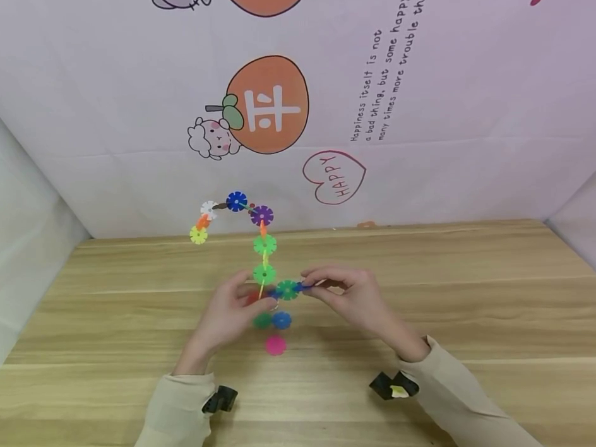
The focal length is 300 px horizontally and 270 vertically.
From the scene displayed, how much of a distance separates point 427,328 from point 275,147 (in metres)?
0.403

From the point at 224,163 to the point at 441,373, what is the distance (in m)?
0.435

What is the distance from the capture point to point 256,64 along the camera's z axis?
0.399m

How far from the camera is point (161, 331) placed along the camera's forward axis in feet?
1.570

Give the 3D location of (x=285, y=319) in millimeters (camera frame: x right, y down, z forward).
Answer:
(-22, 179, 505)

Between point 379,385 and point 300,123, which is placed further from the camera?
point 300,123

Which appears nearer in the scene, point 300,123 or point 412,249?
point 300,123

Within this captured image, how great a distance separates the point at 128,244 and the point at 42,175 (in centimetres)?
21.7

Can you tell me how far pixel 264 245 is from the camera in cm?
41.1

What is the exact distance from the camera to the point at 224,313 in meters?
0.358

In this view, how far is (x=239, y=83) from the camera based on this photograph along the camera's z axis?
1.356 ft

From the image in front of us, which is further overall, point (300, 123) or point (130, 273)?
point (130, 273)

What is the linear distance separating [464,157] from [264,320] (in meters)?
0.459

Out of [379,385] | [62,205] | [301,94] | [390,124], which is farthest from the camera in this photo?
[62,205]

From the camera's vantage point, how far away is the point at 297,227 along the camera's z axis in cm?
66.1

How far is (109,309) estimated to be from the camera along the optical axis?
0.504 meters

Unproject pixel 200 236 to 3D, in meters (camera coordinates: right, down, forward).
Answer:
(-0.148, 0.023, 0.441)

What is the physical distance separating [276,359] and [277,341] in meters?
0.031

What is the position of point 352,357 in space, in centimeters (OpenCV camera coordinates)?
(8.0, 22.3, 47.0)

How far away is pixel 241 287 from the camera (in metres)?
0.415

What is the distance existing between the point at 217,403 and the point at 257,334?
152mm

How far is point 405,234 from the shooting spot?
0.654 meters

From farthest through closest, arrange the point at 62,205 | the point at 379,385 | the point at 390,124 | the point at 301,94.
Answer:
the point at 62,205, the point at 390,124, the point at 301,94, the point at 379,385
